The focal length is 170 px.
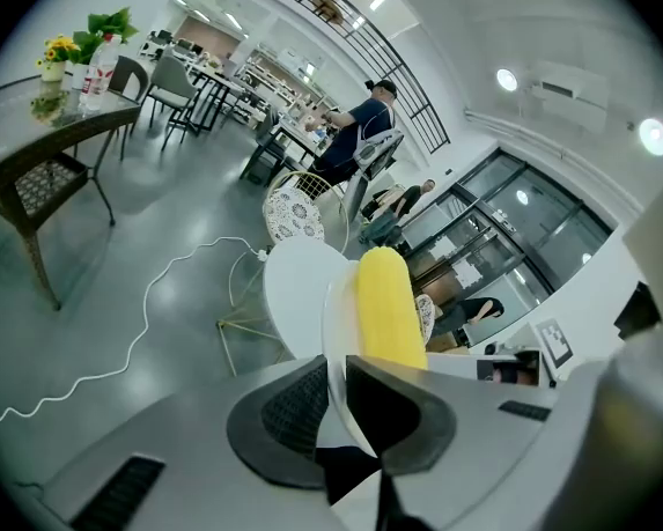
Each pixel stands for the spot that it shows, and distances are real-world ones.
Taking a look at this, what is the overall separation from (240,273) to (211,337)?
459mm

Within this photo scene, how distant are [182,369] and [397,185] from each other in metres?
5.254

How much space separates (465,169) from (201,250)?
5.809 m

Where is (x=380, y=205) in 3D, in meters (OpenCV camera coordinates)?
(1.301, -1.627, 4.492)

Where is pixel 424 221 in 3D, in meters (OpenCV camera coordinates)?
(2.529, -1.221, 4.406)

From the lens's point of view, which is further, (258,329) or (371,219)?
(371,219)

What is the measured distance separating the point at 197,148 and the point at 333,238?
2241 mm

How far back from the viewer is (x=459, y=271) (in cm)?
331.0

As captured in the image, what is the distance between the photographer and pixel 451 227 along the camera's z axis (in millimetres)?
3777

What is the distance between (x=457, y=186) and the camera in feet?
13.023

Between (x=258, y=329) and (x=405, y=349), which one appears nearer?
(x=405, y=349)

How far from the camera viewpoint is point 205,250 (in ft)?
3.171

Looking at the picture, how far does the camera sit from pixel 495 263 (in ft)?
9.196

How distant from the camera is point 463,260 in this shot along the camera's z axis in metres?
3.328

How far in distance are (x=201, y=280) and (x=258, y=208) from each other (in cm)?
104.4

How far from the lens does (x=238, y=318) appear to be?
2.885ft

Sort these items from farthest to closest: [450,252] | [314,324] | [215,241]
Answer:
[450,252], [215,241], [314,324]

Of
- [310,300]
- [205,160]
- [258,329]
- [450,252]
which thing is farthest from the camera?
[450,252]

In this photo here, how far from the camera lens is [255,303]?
3.324 feet

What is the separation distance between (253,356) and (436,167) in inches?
236.11

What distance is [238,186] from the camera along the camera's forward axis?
5.401 ft

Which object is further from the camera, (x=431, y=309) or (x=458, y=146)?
(x=458, y=146)

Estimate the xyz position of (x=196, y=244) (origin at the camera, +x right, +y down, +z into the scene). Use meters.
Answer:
(-0.846, -0.136, 0.937)
